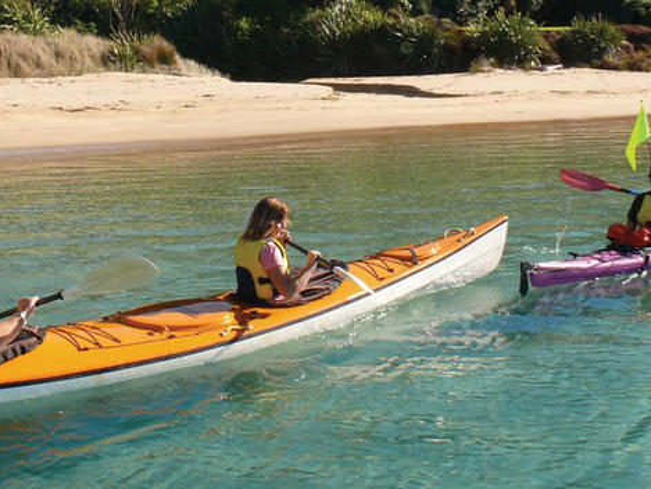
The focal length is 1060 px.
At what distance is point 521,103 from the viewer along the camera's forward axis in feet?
81.7

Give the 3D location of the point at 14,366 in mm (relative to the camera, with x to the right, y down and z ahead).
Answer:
(-1744, 682, 5839)

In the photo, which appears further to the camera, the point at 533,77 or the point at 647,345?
the point at 533,77

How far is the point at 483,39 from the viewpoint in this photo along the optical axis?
28.3m

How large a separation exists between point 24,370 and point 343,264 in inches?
103

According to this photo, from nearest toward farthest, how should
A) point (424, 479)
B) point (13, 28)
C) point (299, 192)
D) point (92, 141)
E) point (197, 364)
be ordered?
point (424, 479) < point (197, 364) < point (299, 192) < point (92, 141) < point (13, 28)

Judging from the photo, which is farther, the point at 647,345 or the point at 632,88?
the point at 632,88

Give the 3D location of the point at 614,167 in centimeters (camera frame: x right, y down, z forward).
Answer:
(418, -112, 1580)

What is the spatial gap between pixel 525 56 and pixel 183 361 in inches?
907

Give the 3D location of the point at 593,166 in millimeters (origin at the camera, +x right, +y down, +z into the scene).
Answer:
(3916, -1152, 15925)

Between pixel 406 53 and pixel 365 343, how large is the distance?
2260cm

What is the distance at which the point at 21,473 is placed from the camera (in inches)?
208

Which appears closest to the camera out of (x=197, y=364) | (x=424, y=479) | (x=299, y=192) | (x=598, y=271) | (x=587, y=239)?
(x=424, y=479)

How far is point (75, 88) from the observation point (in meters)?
23.2

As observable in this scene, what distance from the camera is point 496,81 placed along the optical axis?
2658cm

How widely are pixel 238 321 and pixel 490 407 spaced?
1723mm

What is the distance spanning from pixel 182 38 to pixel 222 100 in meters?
8.54

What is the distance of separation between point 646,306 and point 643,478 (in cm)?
329

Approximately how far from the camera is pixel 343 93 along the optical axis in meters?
25.8

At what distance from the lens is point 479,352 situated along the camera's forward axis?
7136 millimetres

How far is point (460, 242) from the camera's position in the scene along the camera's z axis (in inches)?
348

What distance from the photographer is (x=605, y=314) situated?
8.03 metres

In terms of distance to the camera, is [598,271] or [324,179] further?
[324,179]
